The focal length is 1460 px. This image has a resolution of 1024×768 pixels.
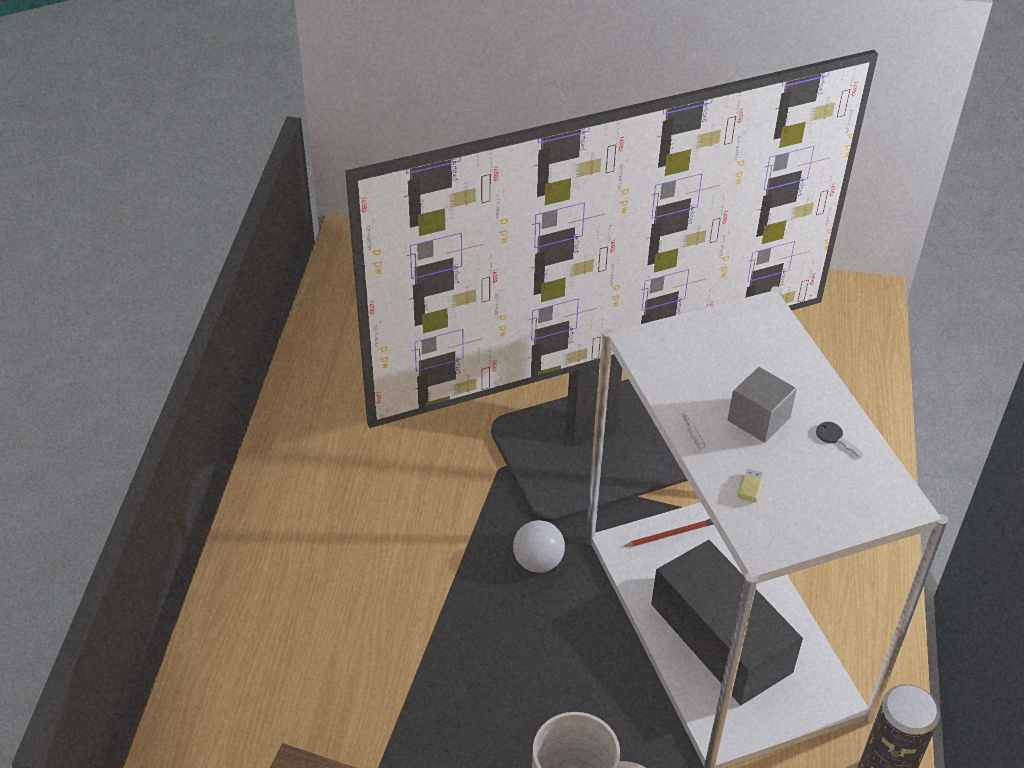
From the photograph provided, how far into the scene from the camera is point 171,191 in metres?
3.200

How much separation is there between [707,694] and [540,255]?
1.577 feet

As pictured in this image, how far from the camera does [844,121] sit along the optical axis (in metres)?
1.507

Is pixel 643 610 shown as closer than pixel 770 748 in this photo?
No

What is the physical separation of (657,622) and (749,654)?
13.2cm

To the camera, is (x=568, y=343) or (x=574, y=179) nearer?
(x=574, y=179)

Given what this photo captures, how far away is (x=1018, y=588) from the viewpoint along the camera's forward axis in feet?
6.425

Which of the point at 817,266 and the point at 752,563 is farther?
the point at 817,266

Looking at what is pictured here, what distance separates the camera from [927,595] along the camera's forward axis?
2.484 meters

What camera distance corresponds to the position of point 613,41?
1.767m

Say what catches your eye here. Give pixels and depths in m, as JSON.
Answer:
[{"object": "ball", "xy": [538, 546], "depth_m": 1.579}]

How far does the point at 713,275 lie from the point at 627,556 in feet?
1.063

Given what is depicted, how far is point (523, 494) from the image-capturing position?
1.684 metres

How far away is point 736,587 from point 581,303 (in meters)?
0.338

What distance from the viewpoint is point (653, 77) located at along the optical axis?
1795 mm

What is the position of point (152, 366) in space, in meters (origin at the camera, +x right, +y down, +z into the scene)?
(-0.697, -0.034, 2.832)

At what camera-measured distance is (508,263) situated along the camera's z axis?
1.466 metres

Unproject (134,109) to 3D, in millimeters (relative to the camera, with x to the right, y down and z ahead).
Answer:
(-879, -640, 3404)
